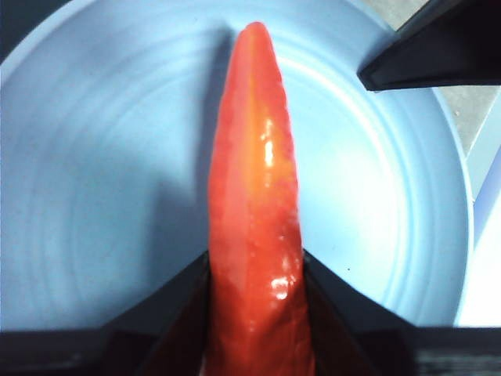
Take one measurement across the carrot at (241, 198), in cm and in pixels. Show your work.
Actual size ≈ 2.9 cm
Edge pixels: (209, 198), (297, 198)
Size in pixels = 297 − 209 = 88 px
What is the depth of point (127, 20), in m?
0.13
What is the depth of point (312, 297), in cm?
10.6
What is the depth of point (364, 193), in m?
0.19
